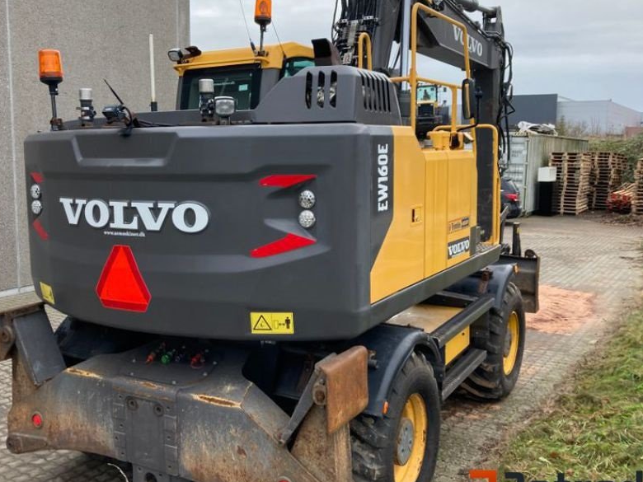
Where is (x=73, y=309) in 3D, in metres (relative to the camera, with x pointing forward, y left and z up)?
(3.66, 1.37, -0.38)

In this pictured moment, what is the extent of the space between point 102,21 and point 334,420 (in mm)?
8953

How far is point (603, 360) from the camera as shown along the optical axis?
22.4 ft

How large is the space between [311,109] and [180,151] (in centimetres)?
65

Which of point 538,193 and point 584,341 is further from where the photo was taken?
point 538,193

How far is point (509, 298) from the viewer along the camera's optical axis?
5.81 m

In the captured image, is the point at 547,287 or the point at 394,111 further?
the point at 547,287

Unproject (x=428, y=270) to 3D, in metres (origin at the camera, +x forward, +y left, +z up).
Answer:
(4.03, -0.63, -0.17)

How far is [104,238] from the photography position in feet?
11.3

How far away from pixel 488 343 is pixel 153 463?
3076 millimetres

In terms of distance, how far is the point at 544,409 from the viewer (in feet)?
18.6

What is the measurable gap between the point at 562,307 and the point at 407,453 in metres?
6.19

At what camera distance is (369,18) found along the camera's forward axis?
15.1 ft

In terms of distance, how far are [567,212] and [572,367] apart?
15.1 m

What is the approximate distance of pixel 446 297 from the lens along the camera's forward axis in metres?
5.34

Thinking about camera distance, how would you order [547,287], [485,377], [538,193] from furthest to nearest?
[538,193]
[547,287]
[485,377]

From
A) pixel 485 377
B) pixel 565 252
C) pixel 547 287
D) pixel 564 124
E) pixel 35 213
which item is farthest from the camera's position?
pixel 564 124

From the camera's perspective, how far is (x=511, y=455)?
4624mm

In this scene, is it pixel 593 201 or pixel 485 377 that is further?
pixel 593 201

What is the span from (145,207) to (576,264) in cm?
1101

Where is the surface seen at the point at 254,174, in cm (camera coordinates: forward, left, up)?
(306, 31, 31)

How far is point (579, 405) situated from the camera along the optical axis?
18.3 ft

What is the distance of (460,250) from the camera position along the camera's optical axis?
15.3 feet
